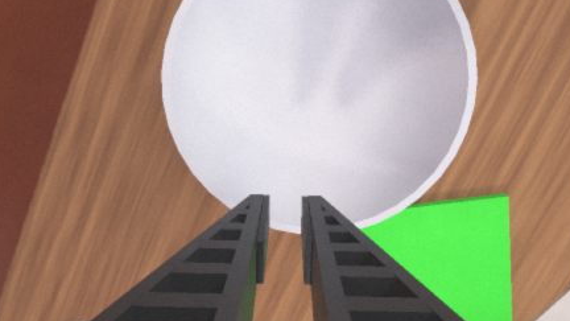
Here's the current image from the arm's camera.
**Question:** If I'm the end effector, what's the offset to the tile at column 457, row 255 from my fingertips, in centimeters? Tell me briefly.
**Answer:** Move the gripper 7.9 cm right, 4.1 cm down and 4.1 cm forward.

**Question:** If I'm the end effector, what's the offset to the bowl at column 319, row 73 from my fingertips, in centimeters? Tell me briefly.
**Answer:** Move the gripper 1.4 cm right, 4.3 cm up and 4.2 cm forward.

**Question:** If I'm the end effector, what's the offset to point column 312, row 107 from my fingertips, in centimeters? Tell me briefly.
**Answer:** Move the gripper 1.1 cm right, 2.8 cm up and 4.2 cm forward.

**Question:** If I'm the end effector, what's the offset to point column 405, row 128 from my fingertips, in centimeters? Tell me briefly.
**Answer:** Move the gripper 5.0 cm right, 2.1 cm up and 3.6 cm forward.

